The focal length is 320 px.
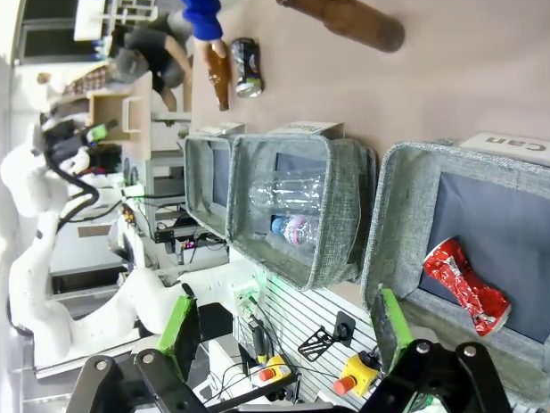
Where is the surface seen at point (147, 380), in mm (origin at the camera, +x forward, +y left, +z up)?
(94, 44, -60)

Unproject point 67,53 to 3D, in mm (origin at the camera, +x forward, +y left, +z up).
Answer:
(4328, 3581, 2653)

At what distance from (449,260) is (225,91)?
644 millimetres

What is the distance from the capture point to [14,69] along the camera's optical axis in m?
3.822

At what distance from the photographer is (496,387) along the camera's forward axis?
0.077 meters

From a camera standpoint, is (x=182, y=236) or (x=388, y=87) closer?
(x=388, y=87)

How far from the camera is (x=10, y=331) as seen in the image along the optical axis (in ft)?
9.293

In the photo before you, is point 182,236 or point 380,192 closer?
point 380,192

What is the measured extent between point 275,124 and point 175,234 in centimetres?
204.4

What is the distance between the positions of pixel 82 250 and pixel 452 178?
5.837 metres

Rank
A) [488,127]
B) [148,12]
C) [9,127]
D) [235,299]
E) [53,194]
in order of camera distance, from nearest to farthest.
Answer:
1. [488,127]
2. [53,194]
3. [235,299]
4. [9,127]
5. [148,12]

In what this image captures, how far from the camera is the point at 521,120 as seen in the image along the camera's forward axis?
10.82 inches

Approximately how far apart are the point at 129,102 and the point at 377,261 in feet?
7.632

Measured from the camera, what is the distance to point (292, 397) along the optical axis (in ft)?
2.930

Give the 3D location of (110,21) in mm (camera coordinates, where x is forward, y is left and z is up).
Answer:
(4474, 2850, 3226)

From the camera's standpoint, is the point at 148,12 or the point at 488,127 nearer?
the point at 488,127

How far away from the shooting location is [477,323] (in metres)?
0.293

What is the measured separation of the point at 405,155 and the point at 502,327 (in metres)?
0.243

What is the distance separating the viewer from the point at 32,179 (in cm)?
59.9

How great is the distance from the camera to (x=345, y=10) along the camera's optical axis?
1.065ft

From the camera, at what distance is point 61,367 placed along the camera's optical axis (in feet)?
9.157

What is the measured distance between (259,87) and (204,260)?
2.289m

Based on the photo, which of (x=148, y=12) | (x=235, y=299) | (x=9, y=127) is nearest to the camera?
(x=235, y=299)
